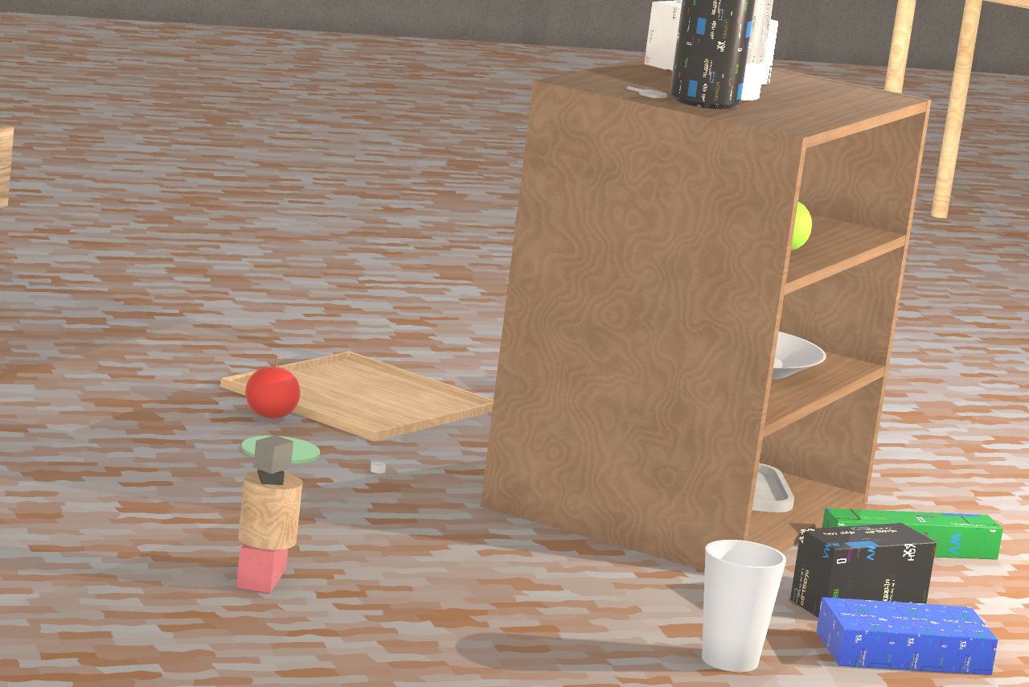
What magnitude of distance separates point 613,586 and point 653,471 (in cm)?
15.3

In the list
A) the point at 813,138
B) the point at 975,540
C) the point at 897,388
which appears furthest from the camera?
the point at 897,388

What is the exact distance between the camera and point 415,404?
3.64 metres

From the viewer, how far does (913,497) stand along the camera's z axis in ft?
11.59

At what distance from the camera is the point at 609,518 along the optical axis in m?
3.23

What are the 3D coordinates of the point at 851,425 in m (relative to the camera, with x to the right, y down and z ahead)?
(0.392, 0.096, 3.473)

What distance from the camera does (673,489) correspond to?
318.5 centimetres

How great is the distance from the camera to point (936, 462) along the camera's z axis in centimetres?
368.4

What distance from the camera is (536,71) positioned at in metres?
6.04

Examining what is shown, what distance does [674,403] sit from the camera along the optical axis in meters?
3.17

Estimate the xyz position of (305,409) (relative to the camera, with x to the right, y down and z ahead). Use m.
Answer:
(-0.248, 0.079, 3.547)

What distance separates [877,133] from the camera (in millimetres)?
3394

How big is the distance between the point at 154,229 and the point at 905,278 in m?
1.17

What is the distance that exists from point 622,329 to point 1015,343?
1296 mm

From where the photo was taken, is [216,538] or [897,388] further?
[897,388]

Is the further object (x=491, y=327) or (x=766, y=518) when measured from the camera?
(x=491, y=327)

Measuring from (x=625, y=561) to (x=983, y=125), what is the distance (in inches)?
121.27
